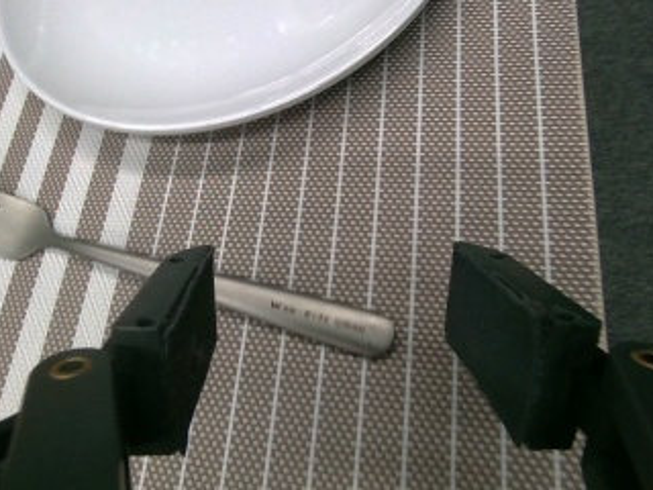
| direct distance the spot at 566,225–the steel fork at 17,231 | 19.6 centimeters |
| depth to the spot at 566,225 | 14.2 centimeters |
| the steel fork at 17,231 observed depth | 16.4 centimeters |
